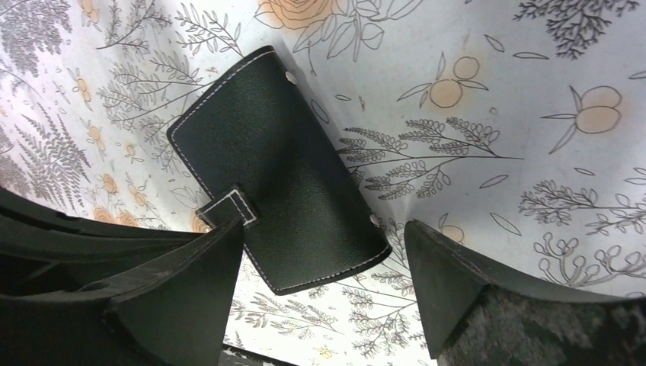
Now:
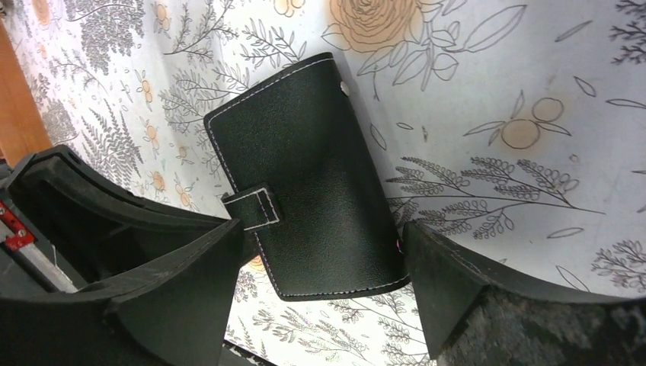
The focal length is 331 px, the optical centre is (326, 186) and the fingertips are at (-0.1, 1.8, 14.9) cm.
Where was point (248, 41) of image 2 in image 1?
[183, 27]
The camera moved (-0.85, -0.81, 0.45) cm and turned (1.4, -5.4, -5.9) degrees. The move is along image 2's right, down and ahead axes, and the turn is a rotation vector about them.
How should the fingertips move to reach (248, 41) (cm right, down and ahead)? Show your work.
Match in image 1: (183, 27)
Lens distortion: small, but the point shifts too little to triangulate reliably
Depth ≈ 17.5 cm
Right of the camera = (x - centre x) × depth / focal length = (248 - 326) × 17.5 / 331 = -4.1 cm
Down from the camera = (y - centre y) × depth / focal length = (41 - 186) × 17.5 / 331 = -7.7 cm
From the fingertips = (right, down, depth) - fingertips = (-4.1, -7.7, 17.5) - (-0.1, 1.8, 14.9) = (-4.0, -9.5, 2.6) cm
Would the fingertips close on that exact spot? no
